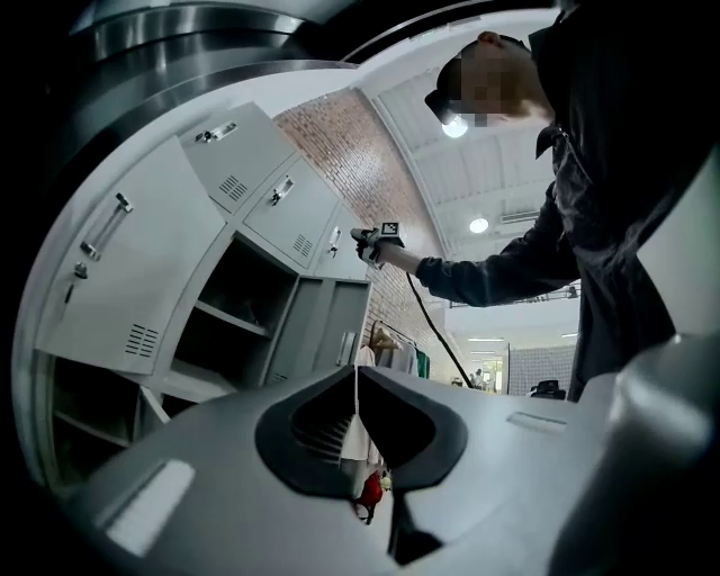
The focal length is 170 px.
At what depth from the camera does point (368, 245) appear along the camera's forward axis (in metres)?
0.58

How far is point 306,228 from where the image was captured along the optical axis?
2.016 ft

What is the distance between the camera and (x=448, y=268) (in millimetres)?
459

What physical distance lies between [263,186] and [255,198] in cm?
6.1

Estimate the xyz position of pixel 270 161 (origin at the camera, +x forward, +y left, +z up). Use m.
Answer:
(0.487, 0.319, 0.445)

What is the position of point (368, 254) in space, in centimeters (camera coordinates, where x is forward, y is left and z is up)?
(57.8, -3.0, 10.6)

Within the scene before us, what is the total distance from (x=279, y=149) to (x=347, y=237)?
0.49m

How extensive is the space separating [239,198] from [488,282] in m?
0.75

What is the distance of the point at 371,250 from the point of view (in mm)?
573

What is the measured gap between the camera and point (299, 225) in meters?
0.59

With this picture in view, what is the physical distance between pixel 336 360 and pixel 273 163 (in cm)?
68.3

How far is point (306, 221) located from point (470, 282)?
1.966 feet

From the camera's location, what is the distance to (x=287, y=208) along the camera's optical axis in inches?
21.50

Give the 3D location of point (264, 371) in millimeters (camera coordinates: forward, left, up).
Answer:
(439, 284, -260)

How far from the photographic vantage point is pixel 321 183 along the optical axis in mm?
694

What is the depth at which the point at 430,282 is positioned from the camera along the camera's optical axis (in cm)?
48.4

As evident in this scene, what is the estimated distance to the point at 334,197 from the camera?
0.76 m
